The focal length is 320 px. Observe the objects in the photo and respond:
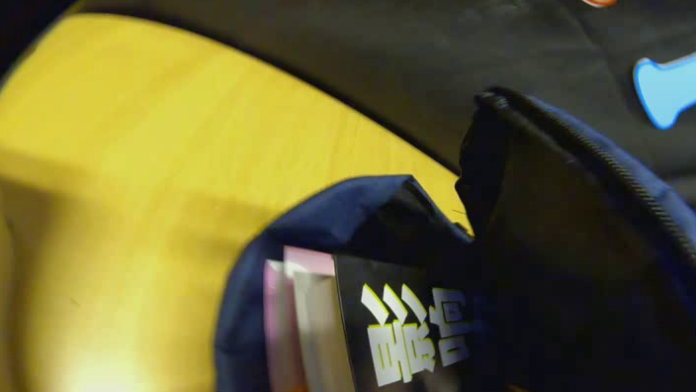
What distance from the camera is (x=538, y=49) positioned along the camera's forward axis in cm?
23.3

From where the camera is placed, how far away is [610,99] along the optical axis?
0.223m

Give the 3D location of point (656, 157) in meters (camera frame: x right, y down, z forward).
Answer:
(0.328, -0.076, 0.225)

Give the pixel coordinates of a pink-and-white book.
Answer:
[285,316]

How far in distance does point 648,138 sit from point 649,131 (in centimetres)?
1.0

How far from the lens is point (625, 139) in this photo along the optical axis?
9.32 inches

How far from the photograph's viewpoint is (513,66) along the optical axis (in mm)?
256

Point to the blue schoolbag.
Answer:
(245, 296)

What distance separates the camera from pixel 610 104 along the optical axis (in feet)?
0.740

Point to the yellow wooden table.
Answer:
[122,197]

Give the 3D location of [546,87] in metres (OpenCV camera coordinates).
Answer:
(0.181, -0.134, 0.253)

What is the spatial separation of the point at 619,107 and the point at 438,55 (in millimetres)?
192

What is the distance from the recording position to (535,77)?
252 mm

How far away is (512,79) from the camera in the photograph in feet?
0.870

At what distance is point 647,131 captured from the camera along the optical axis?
0.216 meters
